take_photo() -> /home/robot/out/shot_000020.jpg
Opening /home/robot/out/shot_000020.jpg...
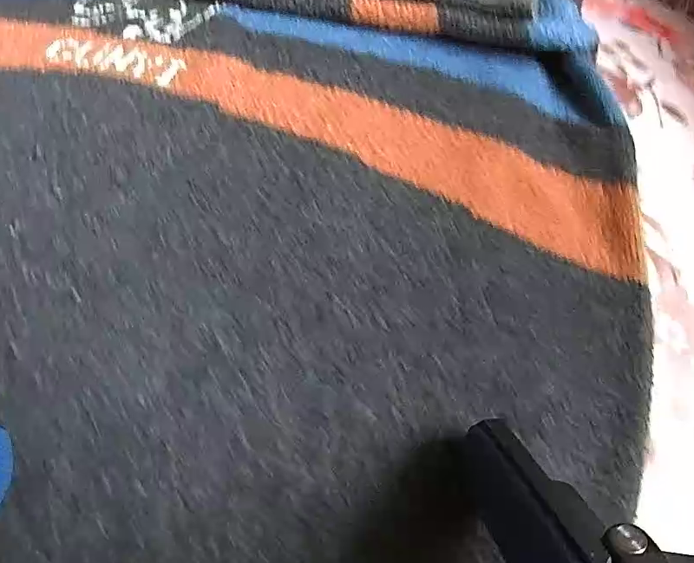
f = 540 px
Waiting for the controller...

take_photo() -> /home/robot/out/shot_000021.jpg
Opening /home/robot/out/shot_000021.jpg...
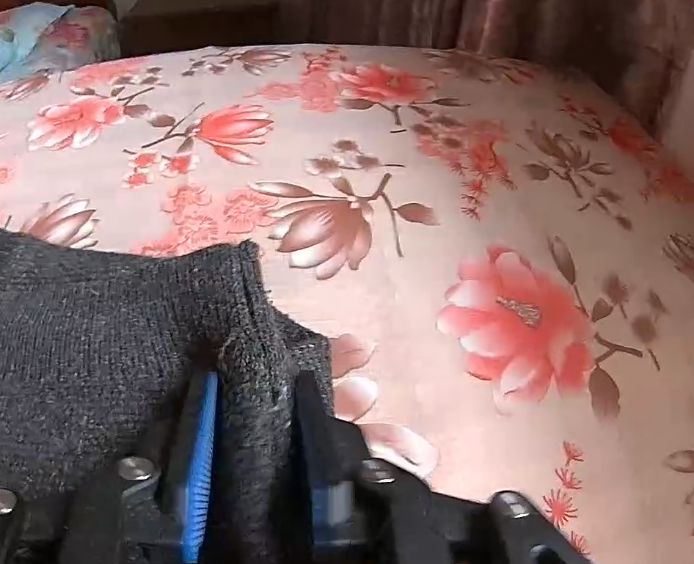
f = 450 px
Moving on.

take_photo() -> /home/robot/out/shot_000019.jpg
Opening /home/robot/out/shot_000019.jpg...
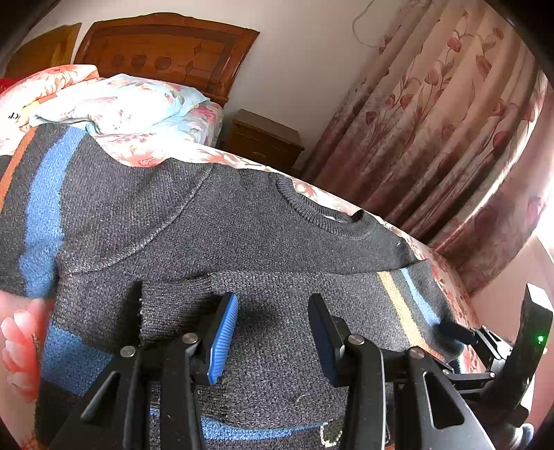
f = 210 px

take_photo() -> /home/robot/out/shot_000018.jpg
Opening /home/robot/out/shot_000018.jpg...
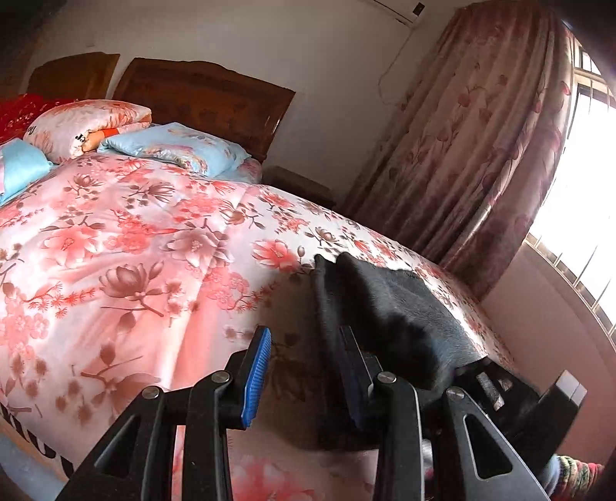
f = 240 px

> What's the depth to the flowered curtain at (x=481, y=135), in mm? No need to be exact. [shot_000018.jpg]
668
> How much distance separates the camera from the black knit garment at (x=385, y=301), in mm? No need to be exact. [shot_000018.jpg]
228
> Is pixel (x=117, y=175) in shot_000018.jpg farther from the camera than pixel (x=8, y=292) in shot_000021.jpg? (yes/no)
Yes.
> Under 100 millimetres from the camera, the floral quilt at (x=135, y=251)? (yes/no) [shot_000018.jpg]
No.
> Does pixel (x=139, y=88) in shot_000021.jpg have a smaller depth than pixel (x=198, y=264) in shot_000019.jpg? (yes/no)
No.
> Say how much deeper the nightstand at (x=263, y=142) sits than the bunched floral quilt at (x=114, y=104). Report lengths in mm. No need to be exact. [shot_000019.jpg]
785
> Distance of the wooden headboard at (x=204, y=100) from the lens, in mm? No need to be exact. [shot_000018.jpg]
1305
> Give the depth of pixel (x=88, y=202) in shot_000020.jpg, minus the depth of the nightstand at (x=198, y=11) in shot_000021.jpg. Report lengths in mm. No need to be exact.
-990
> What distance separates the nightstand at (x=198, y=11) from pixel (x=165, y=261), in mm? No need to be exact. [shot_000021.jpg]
1317
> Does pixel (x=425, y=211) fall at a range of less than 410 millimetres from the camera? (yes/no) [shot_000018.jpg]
No.
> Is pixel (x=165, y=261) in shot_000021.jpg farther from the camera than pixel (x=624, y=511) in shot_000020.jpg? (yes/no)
Yes.
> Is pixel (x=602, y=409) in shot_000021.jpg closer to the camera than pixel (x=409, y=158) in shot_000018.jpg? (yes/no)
Yes.
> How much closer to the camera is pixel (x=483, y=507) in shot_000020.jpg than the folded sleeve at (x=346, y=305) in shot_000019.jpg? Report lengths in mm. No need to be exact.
48
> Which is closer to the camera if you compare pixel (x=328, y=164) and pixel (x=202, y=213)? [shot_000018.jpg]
pixel (x=202, y=213)
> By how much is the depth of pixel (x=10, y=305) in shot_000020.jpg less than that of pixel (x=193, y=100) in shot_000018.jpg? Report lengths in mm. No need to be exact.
1169
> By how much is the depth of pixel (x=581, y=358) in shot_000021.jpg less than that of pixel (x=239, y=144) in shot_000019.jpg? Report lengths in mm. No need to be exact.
1028
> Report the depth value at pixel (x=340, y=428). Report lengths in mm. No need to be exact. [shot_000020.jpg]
116
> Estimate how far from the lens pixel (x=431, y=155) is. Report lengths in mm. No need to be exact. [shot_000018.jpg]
1006
